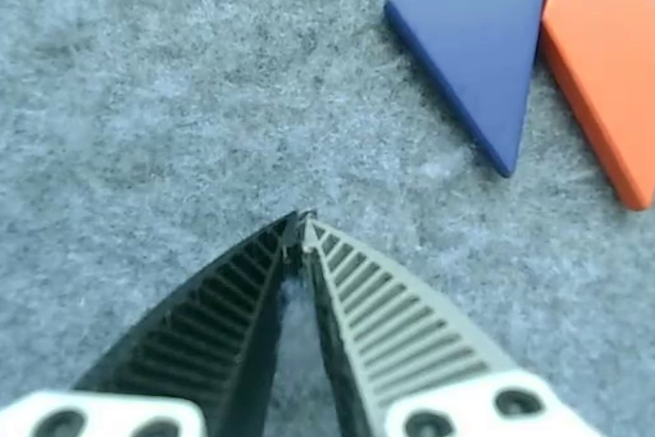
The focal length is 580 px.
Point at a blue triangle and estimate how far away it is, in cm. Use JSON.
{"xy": [483, 40], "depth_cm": 12.5}
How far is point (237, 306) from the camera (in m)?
0.098
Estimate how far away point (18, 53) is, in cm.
12.9
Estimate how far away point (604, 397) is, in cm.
13.2
